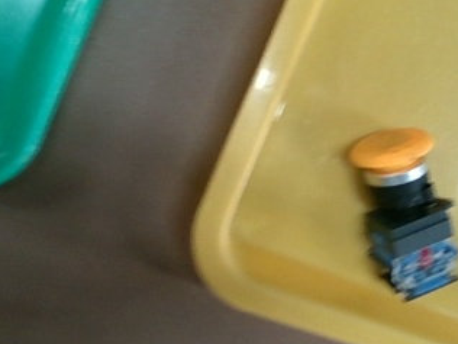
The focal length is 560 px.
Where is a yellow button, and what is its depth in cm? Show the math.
Location: (389, 153)
Edges: (350, 159), (434, 143)
Span in pixels = sqrt((434 - 350)^2 + (159 - 143)^2) = 86 px
Physical span: about 3.9 cm
Distance from the camera = focal length * physical span / span in pixels = 560 * 3.9 / 86 = 25.4 cm
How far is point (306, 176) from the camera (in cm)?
28.0
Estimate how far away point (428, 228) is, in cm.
26.8
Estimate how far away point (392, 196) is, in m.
0.264
